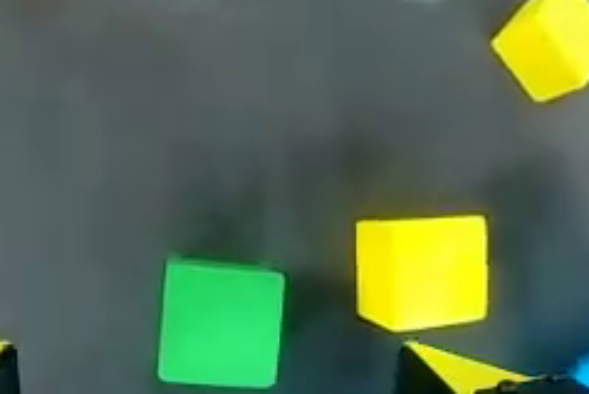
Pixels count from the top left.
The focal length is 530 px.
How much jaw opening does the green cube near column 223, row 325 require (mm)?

~29 mm

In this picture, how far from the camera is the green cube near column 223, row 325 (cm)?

~12.1 cm

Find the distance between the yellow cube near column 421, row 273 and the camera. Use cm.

~12.8 cm

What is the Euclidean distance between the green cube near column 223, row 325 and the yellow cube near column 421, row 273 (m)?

~0.053 m

